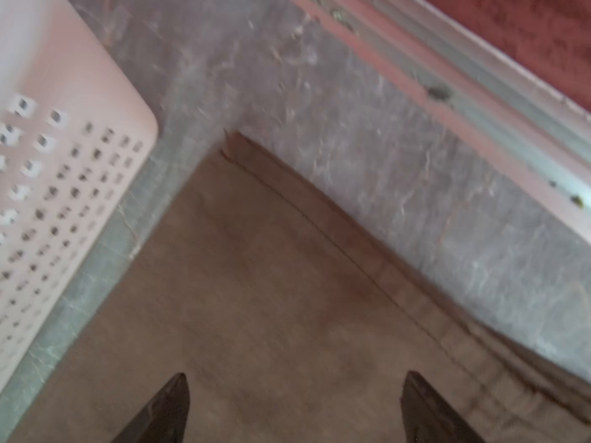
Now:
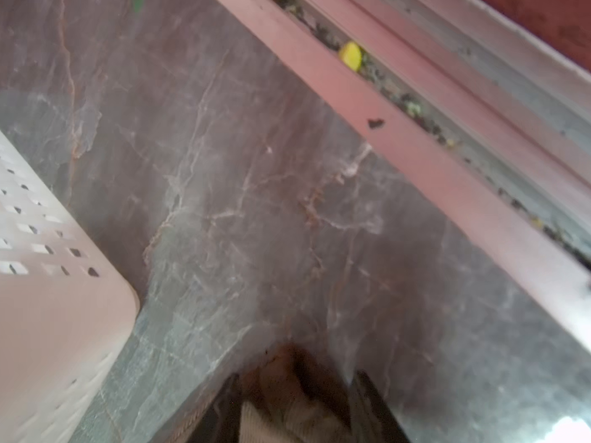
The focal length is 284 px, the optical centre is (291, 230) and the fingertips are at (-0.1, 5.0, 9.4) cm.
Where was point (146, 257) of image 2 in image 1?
[163, 103]
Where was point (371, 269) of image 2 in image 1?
[311, 83]
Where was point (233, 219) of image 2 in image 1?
[227, 68]
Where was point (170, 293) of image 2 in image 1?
[181, 124]
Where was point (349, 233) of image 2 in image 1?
[299, 65]
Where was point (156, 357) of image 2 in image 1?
[168, 171]
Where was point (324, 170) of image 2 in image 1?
[284, 32]
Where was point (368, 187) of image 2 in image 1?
[308, 38]
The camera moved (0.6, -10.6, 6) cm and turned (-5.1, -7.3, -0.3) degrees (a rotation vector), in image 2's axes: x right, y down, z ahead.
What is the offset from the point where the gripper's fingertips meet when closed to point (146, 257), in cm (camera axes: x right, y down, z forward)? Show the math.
Same point in image 1: (163, 103)
Lens distortion: small, but non-square pixels can throw off triangulation
Depth by eye ≈ 12.9 cm
Right of the camera = (x − centre x) × depth / focal length = (146 − 291) × 12.9 / 284 = -6.6 cm
Down from the camera = (y − centre y) × depth / focal length = (257 − 230) × 12.9 / 284 = 1.2 cm
From the fingertips = (right, down, depth) − fingertips = (-6.6, 1.2, 12.9) − (-0.1, 5.0, 9.4) = (-6.5, -3.8, 3.5) cm
If I closed now, would that point be between the fingertips? no
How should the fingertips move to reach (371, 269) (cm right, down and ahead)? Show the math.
Same point in image 1: (311, 83)
Lens distortion: small, but non-square pixels can throw off triangulation
Depth by eye ≈ 9.5 cm
Right of the camera = (x − centre x) × depth / focal length = (371 − 291) × 9.5 / 284 = 2.7 cm
Down from the camera = (y − centre y) × depth / focal length = (269 − 230) × 9.5 / 284 = 1.3 cm
From the fingertips = (right, down, depth) − fingertips = (2.7, 1.3, 9.5) − (-0.1, 5.0, 9.4) = (2.8, -3.7, 0.1) cm
If I closed now, would that point be between the fingertips? no
